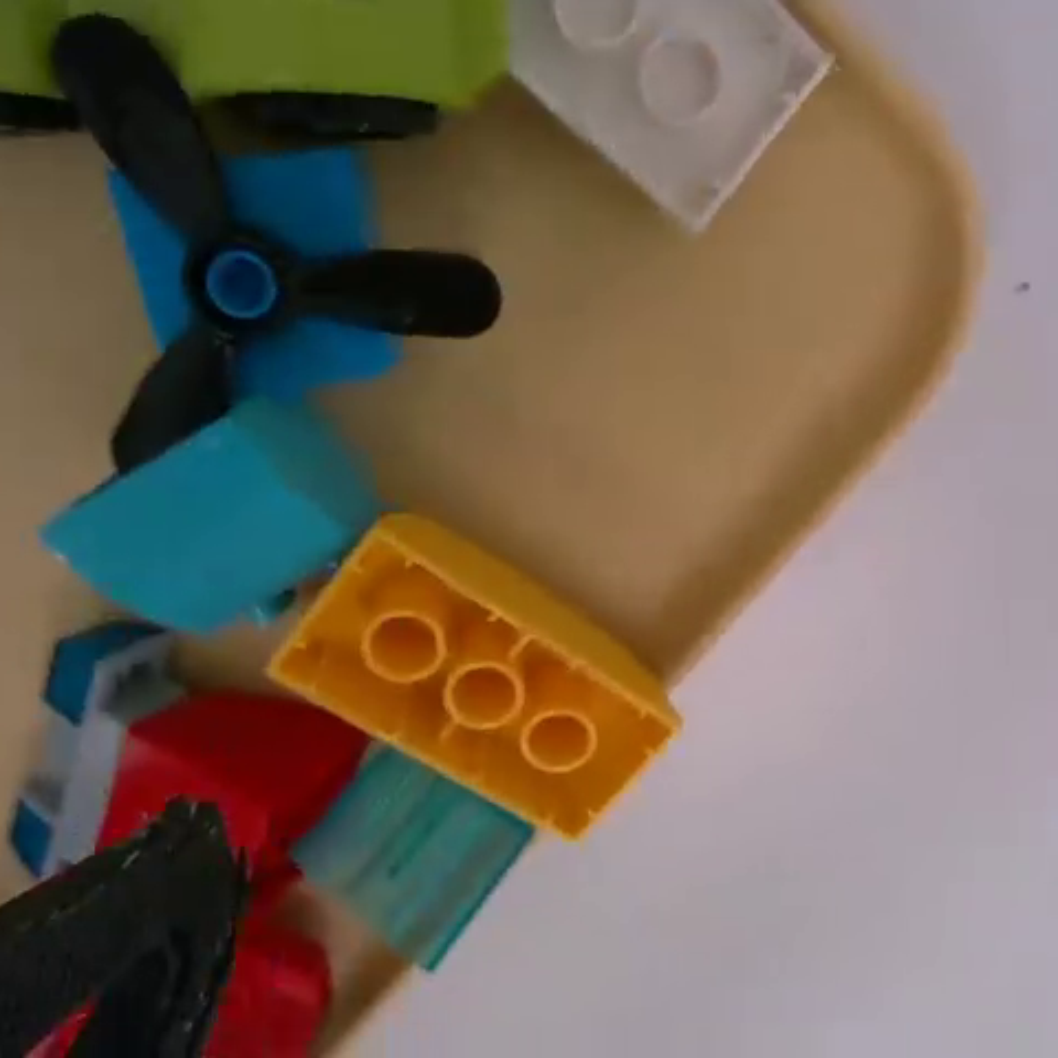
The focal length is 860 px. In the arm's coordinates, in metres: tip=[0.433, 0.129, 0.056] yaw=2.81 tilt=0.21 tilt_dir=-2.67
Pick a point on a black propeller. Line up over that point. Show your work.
Black propeller: at (393, 294)
Spot straight below the gripper: (591, 614)
Offset right in the image: about -0.028 m
Offset up in the image: about 0.058 m
Image right, in the arm's axes = (cos(yaw), sin(yaw)) = (cos(2.81), sin(2.81)) = (-0.946, 0.326)
Image up, in the arm's axes = (-sin(yaw), cos(yaw)) = (-0.326, -0.946)
Move = offset right * image right + offset up * image up = -0.028 * (-0.946, 0.326) + 0.058 * (-0.326, -0.946) = (0.008, -0.064) m
New position = tip + move = (0.433, 0.129) + (0.008, -0.064) = (0.441, 0.065) m
Length of the move = sqrt(0.008^2 + (-0.064)^2) = 0.064 m
Lined up before the move (within 0.02 m)? 0.064 >= 0.02, so no
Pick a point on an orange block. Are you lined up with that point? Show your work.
Orange block: at (481, 673)
Spot straight below the gripper: (591, 614)
Offset right in the image: about -0.021 m
Offset up in the image: about -0.007 m
Image right, in the arm's axes = (cos(yaw), sin(yaw)) = (cos(2.81), sin(2.81)) = (-0.946, 0.326)
Image up, in the arm's axes = (-sin(yaw), cos(yaw)) = (-0.326, -0.946)
Move = offset right * image right + offset up * image up = -0.021 * (-0.946, 0.326) + (-0.007) * (-0.326, -0.946) = (0.022, 0.000) m
New position = tip + move = (0.433, 0.129) + (0.022, 0.000) = (0.455, 0.129) m
Length of the move = sqrt(0.022^2 + 0.000^2) = 0.022 m
Lined up (within 0.02 m)? 0.022 >= 0.02, so no
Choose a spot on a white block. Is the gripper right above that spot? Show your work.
White block: at (679, 100)
Spot straight below the gripper: (591, 614)
Offset right in the image: about 0.014 m
Offset up in the image: about 0.086 m
Image right, in the arm's axes = (cos(yaw), sin(yaw)) = (cos(2.81), sin(2.81)) = (-0.946, 0.326)
Image up, in the arm's axes = (-sin(yaw), cos(yaw)) = (-0.326, -0.946)
Move = offset right * image right + offset up * image up = 0.014 * (-0.946, 0.326) + 0.086 * (-0.326, -0.946) = (-0.041, -0.077) m
New position = tip + move = (0.433, 0.129) + (-0.041, -0.077) = (0.392, 0.052) m
Length of the move = sqrt((-0.041)^2 + (-0.077)^2) = 0.087 m
Lined up (within 0.02 m)? 0.087 >= 0.02, so no
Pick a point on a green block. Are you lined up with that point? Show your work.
Green block: at (318, 45)
Spot straight below the gripper: (591, 614)
Offset right in the image: about -0.034 m
Offset up in the image: about 0.088 m
Image right, in the arm's axes = (cos(yaw), sin(yaw)) = (cos(2.81), sin(2.81)) = (-0.946, 0.326)
Image up, in the arm's axes = (-sin(yaw), cos(yaw)) = (-0.326, -0.946)
Move = offset right * image right + offset up * image up = -0.034 * (-0.946, 0.326) + 0.088 * (-0.326, -0.946) = (0.003, -0.094) m
New position = tip + move = (0.433, 0.129) + (0.003, -0.094) = (0.436, 0.035) m
Length of the move = sqrt(0.003^2 + (-0.094)^2) = 0.094 m
Lined up (within 0.02 m)? 0.094 >= 0.02, so no
